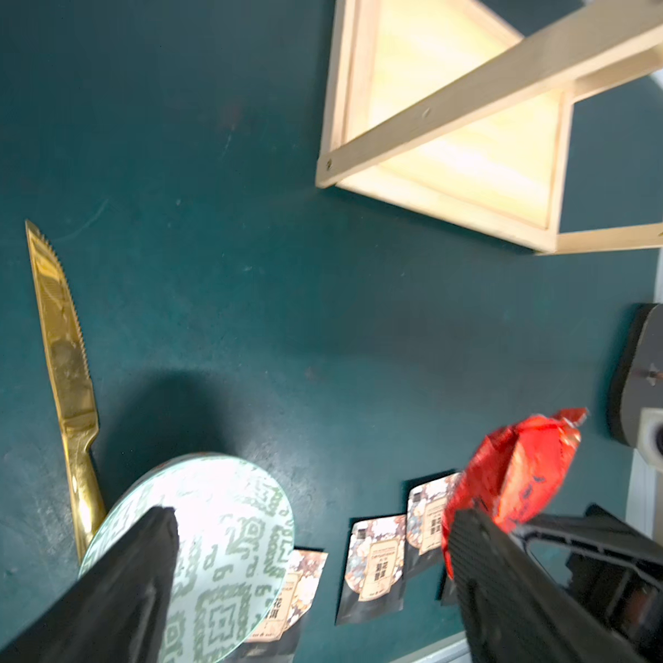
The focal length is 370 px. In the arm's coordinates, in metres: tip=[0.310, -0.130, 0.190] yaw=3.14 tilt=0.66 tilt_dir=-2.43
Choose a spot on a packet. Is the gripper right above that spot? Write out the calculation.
Packet: at (520, 469)
Where the gripper would land: (182, 387)
Offset right in the image ≈ 0.122 m
Offset up in the image ≈ -0.020 m
Image right, in the arm's axes = (cos(yaw), sin(yaw)) = (cos(3.14), sin(3.14)) = (-1.000, 0.002)
Image up, in the arm's axes = (-sin(yaw), cos(yaw)) = (-0.002, -1.000)
Move = offset right * image right + offset up * image up = 0.122 * (-1.000, 0.002) + (-0.020) * (-0.002, -1.000) = (-0.122, 0.020) m
Goal = tip + move = (0.310, -0.130) + (-0.122, 0.020) = (0.188, -0.110) m
Distance to move = sqrt((-0.122)^2 + 0.020^2) = 0.124 m
Lined up (within 0.02 m)? 0.124 >= 0.02, so no
